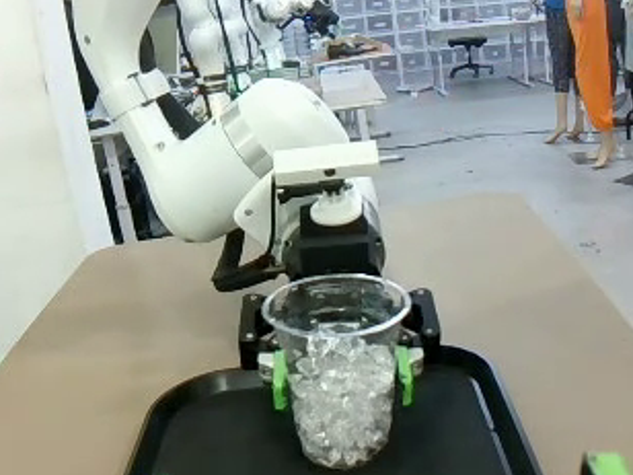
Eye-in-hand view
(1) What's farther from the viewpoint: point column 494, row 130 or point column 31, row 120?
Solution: point column 494, row 130
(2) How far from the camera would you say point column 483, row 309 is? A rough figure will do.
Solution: approximately 632 mm
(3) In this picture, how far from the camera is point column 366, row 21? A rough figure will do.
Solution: approximately 5547 mm
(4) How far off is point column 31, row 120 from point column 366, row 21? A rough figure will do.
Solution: approximately 4129 mm
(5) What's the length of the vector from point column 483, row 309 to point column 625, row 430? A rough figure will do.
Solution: approximately 217 mm
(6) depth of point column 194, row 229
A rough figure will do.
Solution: approximately 694 mm
